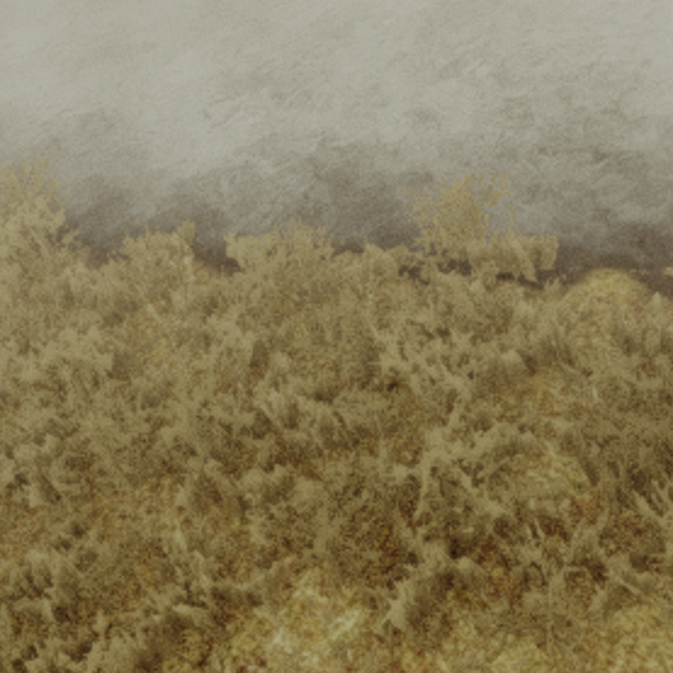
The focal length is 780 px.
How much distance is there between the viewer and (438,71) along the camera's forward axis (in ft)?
26.1

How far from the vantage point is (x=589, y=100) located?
7.05m

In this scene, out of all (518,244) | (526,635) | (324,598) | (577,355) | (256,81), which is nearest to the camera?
(526,635)

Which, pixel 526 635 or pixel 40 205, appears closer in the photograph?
pixel 526 635

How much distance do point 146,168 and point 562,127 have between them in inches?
157

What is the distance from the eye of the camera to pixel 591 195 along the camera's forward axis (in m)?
6.16

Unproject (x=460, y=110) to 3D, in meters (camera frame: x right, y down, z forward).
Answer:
(1.16, -2.19, 7.35)

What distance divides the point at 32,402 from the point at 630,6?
23.3ft

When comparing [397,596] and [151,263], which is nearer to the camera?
[397,596]

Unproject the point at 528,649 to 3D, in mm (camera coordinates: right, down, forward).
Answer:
(859, 1410, 4085)

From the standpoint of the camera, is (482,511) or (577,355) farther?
(577,355)

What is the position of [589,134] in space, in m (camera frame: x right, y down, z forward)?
(2.11, -1.76, 6.70)

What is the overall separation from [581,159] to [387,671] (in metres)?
4.23

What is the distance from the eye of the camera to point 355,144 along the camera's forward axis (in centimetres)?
726

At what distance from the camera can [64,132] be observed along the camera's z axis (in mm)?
8558

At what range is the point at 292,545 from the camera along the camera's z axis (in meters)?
4.40

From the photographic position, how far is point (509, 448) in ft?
15.2

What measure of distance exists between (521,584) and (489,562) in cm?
26

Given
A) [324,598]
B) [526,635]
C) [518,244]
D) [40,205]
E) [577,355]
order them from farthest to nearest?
[40,205] > [518,244] > [577,355] > [324,598] > [526,635]

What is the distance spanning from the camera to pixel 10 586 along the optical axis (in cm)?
457

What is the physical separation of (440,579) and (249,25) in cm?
780

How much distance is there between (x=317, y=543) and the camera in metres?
4.18

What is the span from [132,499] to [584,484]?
2.57m
